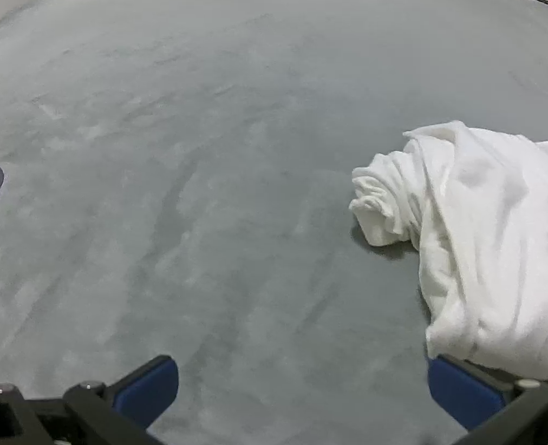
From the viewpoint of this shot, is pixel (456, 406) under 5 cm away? no
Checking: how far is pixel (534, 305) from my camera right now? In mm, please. around 167 mm
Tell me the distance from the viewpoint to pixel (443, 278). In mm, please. around 193 mm
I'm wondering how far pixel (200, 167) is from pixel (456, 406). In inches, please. around 10.3 in
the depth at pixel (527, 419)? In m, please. around 0.067 m
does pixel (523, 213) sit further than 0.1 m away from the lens yes
